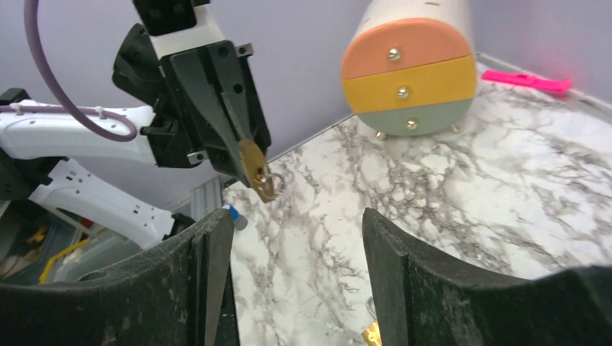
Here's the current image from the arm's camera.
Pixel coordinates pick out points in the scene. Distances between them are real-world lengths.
How long would a straight line from point 128,20 to point 380,89 be?
Approximately 0.499 m.
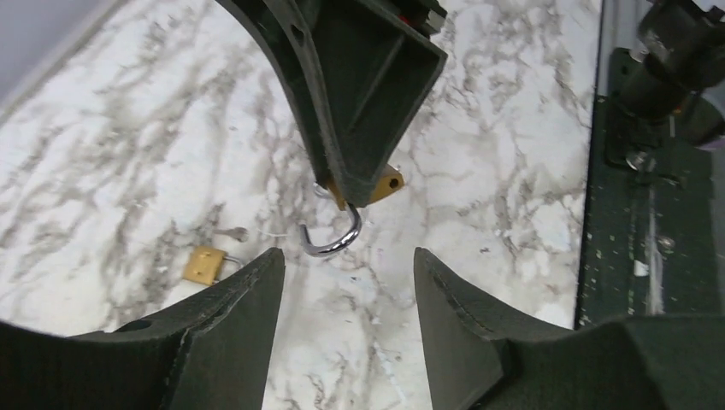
How long would a straight line from point 28,317 to point 327,340 be?
Approximately 0.293 m.
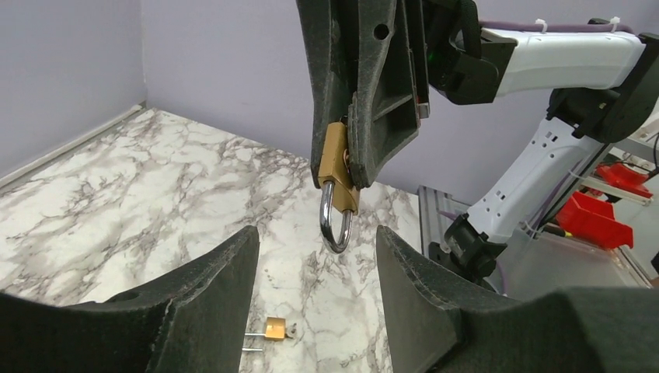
How long would a straight line from point 35,40 to point 517,266 be?
Approximately 0.991 m.
